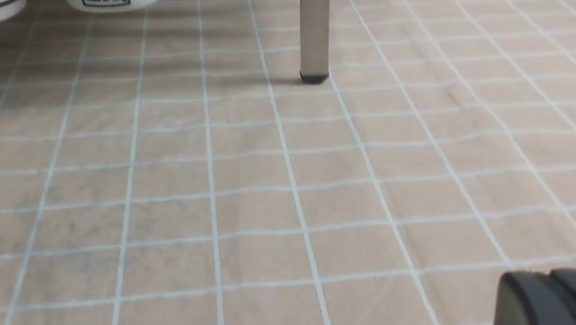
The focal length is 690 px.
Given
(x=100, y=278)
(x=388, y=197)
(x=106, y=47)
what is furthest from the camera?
(x=106, y=47)

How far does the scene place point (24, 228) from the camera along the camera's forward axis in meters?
0.379

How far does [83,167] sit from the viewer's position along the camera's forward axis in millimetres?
428

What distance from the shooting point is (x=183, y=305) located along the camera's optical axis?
1.091 ft

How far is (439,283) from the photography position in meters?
0.347

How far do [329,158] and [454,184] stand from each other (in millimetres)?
77

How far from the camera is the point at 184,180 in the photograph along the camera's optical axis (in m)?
0.417

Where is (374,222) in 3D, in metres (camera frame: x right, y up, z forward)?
(0.048, -0.033, 0.386)

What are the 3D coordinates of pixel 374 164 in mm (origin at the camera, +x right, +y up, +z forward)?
(54, -1, 432)

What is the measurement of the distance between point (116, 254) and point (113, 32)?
0.289 meters

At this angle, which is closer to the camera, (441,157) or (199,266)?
(199,266)

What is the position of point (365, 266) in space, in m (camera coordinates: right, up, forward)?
(0.040, -0.053, 0.358)

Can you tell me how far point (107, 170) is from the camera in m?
0.425

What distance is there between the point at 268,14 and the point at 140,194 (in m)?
0.280

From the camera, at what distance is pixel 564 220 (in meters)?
0.390

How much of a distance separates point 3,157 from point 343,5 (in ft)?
1.122

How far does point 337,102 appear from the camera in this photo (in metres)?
0.497

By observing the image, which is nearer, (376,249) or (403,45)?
(376,249)

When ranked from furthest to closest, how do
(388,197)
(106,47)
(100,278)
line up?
(106,47)
(388,197)
(100,278)

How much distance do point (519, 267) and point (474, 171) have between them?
84mm

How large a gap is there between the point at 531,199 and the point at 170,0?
0.395 metres

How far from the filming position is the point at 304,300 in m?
0.337

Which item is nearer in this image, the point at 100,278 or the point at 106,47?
the point at 100,278
